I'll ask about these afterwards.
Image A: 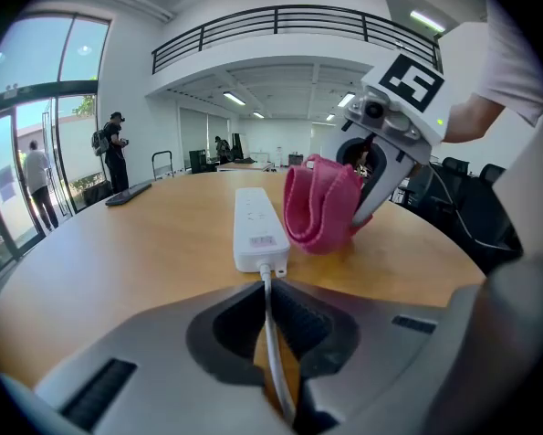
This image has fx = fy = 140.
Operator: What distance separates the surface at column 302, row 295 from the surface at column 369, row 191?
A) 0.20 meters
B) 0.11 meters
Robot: B
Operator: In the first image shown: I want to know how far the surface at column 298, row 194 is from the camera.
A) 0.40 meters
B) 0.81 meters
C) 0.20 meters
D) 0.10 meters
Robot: D
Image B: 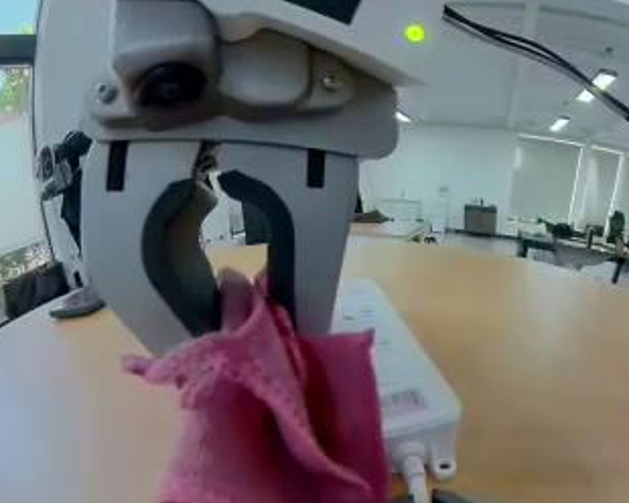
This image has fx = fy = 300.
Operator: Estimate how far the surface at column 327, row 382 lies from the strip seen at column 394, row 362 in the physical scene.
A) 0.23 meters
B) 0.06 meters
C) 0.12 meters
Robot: B
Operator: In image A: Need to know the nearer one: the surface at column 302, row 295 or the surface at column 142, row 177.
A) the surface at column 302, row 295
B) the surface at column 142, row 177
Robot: A
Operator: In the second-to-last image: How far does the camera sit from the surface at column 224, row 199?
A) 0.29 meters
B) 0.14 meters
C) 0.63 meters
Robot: A
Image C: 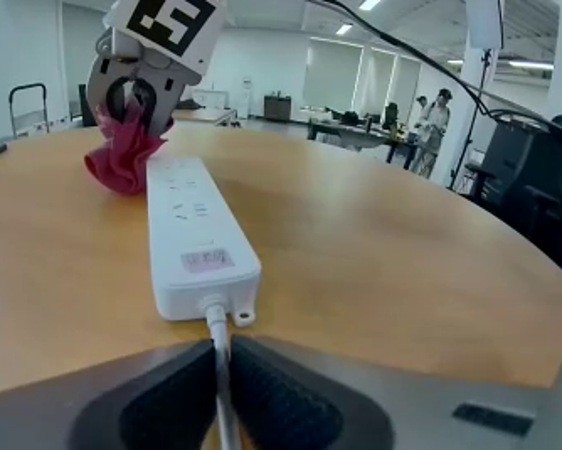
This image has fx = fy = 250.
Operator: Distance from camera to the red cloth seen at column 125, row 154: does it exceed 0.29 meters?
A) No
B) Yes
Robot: A
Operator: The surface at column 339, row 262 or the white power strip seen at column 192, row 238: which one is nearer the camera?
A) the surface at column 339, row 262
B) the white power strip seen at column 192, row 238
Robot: B
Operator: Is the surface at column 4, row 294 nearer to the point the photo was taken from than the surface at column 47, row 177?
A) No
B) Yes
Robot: B
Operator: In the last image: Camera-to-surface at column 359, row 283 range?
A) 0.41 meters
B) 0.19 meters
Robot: B
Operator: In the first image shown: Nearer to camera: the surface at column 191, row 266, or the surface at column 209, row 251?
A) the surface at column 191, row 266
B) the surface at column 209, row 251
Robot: A
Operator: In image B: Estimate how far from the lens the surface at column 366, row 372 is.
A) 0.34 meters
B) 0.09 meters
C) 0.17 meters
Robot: B
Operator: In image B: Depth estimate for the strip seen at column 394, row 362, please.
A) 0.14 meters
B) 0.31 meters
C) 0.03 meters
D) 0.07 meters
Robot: A
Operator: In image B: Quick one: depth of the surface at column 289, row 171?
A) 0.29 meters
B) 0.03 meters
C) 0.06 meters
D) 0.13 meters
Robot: D
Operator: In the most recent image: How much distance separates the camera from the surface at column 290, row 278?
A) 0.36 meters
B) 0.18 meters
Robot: B
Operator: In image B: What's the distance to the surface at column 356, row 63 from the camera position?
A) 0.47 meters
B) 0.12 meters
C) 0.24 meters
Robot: B
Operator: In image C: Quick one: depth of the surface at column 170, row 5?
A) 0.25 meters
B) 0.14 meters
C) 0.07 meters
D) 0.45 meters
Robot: B
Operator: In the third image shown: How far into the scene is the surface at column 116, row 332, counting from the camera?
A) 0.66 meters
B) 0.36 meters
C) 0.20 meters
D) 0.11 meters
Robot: D
